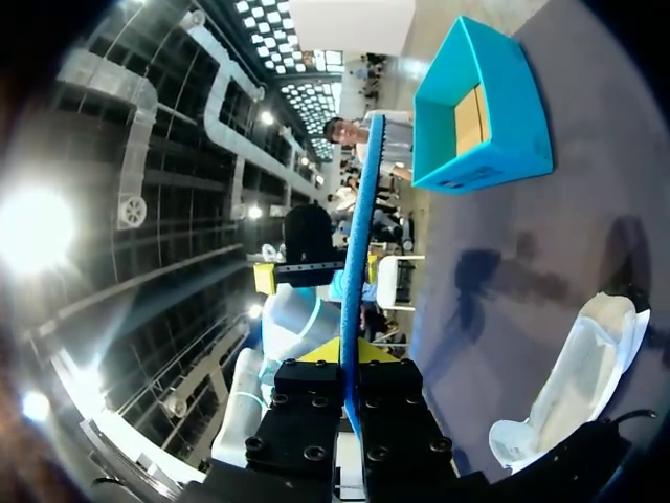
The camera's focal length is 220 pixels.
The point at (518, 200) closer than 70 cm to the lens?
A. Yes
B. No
A
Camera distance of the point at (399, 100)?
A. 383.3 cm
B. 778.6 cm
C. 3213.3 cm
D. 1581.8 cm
A
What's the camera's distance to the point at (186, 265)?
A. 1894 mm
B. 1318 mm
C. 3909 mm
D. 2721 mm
C
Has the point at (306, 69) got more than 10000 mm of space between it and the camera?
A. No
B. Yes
A
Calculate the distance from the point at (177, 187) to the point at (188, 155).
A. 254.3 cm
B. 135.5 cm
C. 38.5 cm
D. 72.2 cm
D
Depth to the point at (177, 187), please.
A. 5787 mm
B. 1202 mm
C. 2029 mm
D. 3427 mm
D
